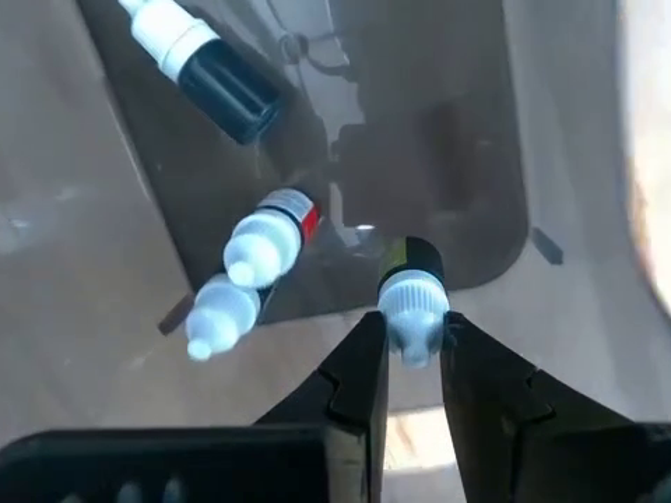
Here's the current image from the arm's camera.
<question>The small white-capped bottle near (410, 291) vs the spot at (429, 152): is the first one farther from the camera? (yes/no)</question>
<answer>No.</answer>
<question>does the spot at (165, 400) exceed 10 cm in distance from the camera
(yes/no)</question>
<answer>Yes.</answer>
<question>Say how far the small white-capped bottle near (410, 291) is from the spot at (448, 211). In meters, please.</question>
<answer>0.047 m.</answer>
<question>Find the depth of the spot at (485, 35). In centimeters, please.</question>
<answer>12.5 cm.</answer>
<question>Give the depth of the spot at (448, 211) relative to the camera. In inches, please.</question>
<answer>5.7 in.</answer>
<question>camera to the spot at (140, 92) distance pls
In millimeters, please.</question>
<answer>146 mm.</answer>
